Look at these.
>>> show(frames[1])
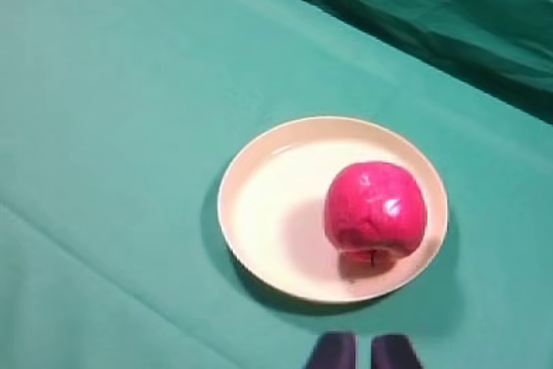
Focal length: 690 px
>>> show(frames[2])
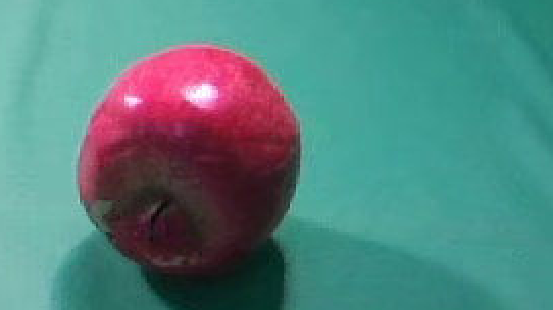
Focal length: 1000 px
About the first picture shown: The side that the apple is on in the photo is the right.
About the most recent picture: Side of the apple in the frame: left.
